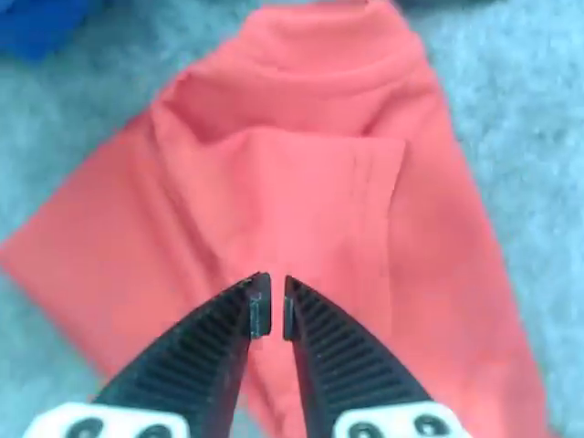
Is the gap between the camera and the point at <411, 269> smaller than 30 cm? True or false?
true
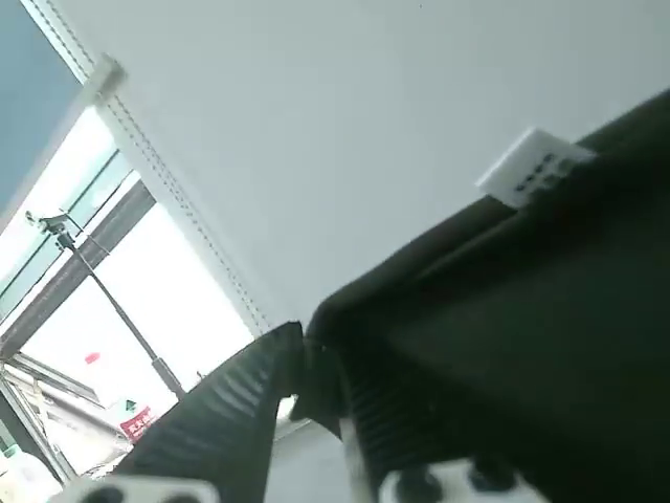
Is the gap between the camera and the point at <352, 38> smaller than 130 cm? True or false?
true
